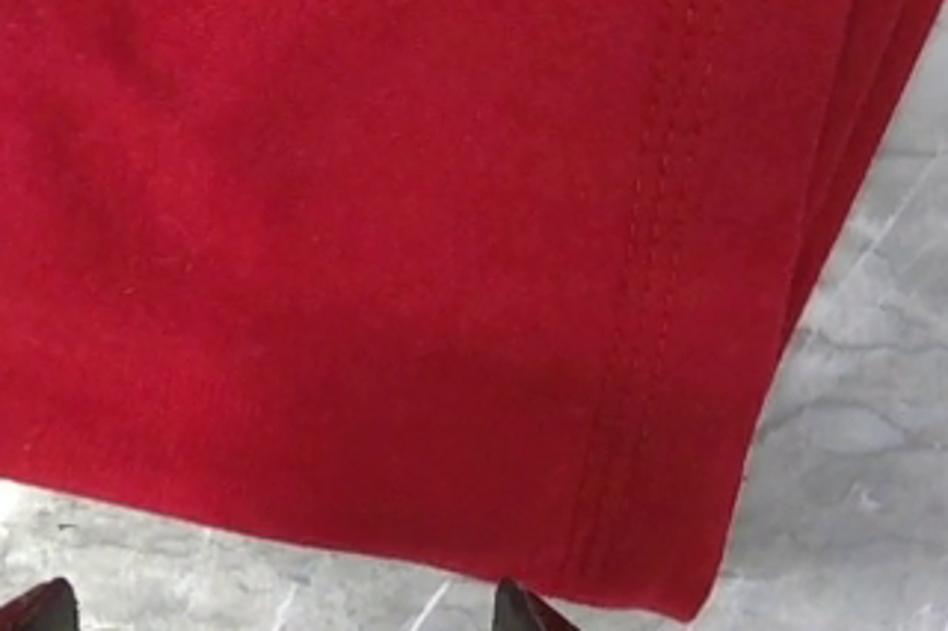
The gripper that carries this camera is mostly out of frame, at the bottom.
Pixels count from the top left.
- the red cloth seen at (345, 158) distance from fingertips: 6.8cm.
